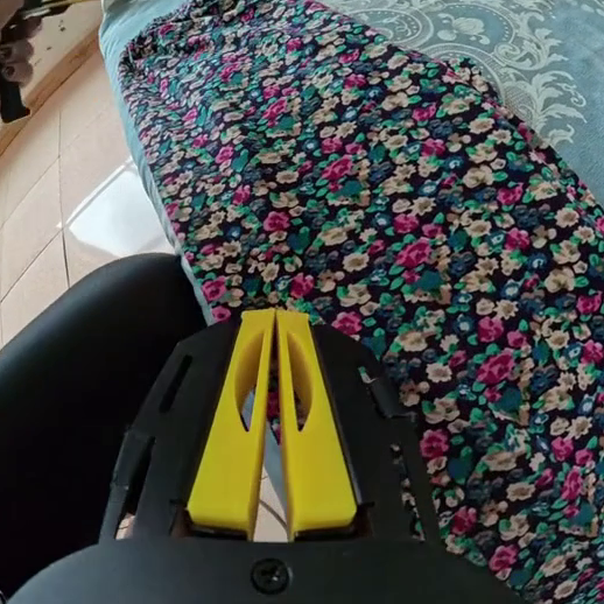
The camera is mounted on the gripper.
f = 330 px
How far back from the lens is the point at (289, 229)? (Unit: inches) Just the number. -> 10.5
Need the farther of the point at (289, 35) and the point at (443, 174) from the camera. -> point at (289, 35)
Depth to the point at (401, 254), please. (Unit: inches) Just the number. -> 9.5
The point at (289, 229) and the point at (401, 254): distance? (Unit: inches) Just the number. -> 3.6
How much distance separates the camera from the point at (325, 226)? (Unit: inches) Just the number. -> 10.3
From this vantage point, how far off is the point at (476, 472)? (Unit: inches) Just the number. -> 7.4
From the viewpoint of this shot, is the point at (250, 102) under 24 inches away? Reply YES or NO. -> YES.
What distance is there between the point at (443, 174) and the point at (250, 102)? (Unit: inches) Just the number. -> 8.1
